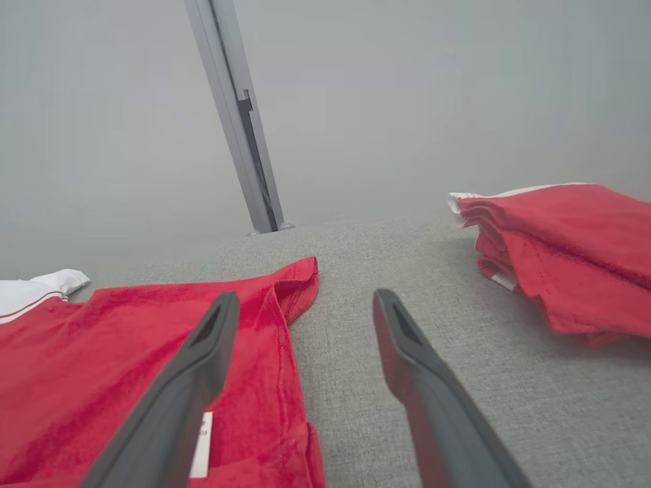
**Question:** Find the depth of the point at (533, 249).
(A) 21.6 cm
(B) 44.9 cm
(C) 10.4 cm
(D) 93.3 cm
**Answer:** (A) 21.6 cm

**Question:** The point at (43, 424) or the point at (107, 207): which one is farther away from the camera?
(A) the point at (107, 207)
(B) the point at (43, 424)
**Answer:** (A) the point at (107, 207)

**Question:** Between the point at (508, 369) and the point at (327, 102), how much farther out is the latter?
(A) 61.8 cm
(B) 43.5 cm
(C) 30.6 cm
**Answer:** (B) 43.5 cm

**Question:** Estimate the distance from the camera to the point at (22, 414).
(A) 8.5 cm
(B) 12.7 cm
(C) 19.1 cm
(D) 5.6 cm
**Answer:** (C) 19.1 cm

